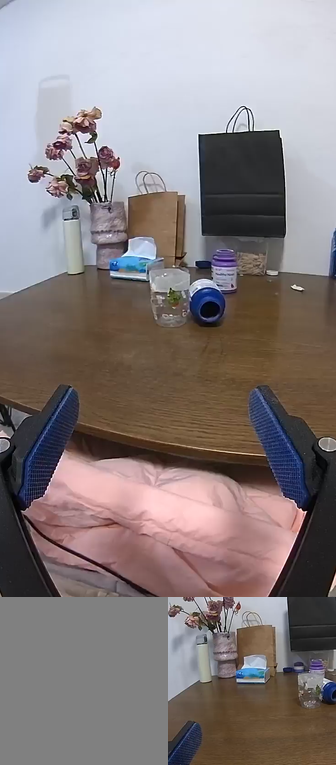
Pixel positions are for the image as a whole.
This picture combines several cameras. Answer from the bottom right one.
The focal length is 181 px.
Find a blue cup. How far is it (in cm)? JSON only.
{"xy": [331, 691], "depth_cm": 49.2}
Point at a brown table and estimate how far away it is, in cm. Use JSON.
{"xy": [249, 718], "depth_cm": 45.3}
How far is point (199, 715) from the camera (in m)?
0.463
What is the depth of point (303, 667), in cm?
97.7
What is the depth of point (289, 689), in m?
0.680
